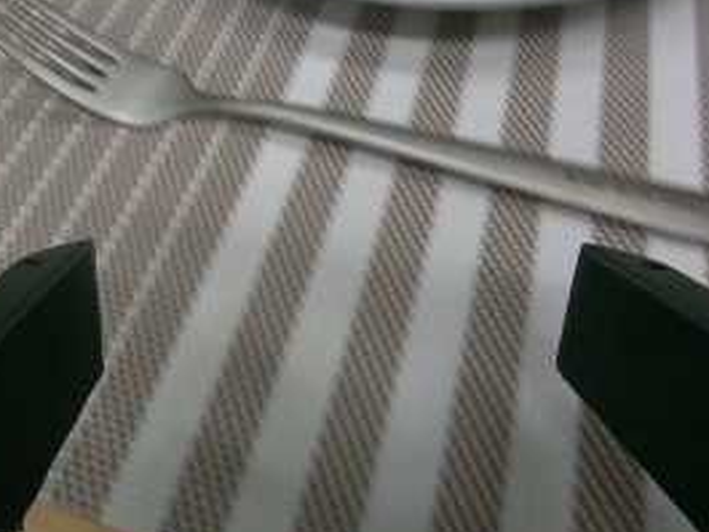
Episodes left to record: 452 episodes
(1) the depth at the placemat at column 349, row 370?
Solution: The depth is 12 centimeters.
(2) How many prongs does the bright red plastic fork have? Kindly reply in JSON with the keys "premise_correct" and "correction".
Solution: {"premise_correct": false, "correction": "The fork is silver-grey and appears to be metal, not bright red plastic."}
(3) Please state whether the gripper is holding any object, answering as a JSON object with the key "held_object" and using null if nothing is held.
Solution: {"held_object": null}
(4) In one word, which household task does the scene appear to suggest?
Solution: Tablesetting
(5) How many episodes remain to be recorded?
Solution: 452 episodes remain.
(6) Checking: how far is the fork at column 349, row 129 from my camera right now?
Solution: Close to 14 centimeters.
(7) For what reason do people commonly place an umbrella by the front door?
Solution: It is kept there so that it is easy to take when leaving in the rain.
